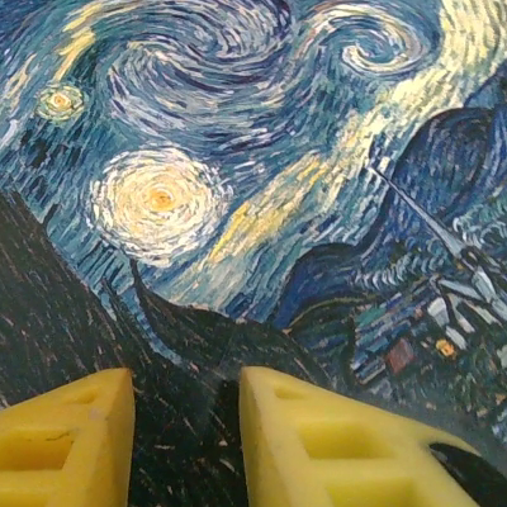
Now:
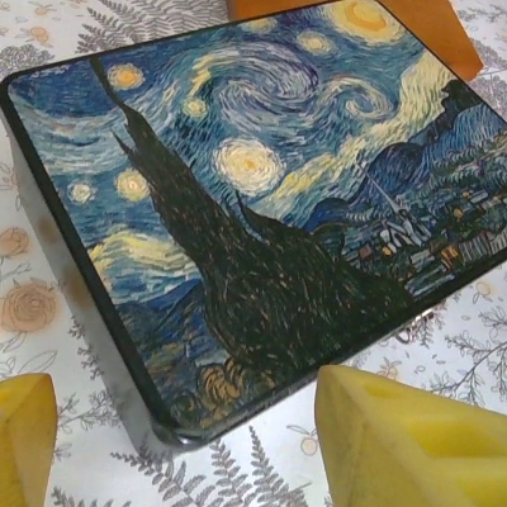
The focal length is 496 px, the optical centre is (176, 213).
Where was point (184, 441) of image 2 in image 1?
out of view
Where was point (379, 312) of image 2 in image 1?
out of view
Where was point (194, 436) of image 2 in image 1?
out of view
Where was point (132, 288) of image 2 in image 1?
out of view
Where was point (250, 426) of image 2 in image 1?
out of view
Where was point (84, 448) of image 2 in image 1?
out of view
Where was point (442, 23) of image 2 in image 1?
out of view
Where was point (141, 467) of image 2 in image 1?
out of view
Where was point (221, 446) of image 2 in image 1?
out of view
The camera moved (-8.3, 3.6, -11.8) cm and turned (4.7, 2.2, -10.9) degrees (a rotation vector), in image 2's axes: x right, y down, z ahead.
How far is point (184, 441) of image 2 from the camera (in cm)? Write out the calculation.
Same point in image 1: out of view, so can't triangulate
Depth by eye ≈ 15.6 cm
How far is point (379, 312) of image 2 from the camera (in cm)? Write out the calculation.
Same point in image 1: out of view, so can't triangulate
Depth by eye ≈ 19.2 cm
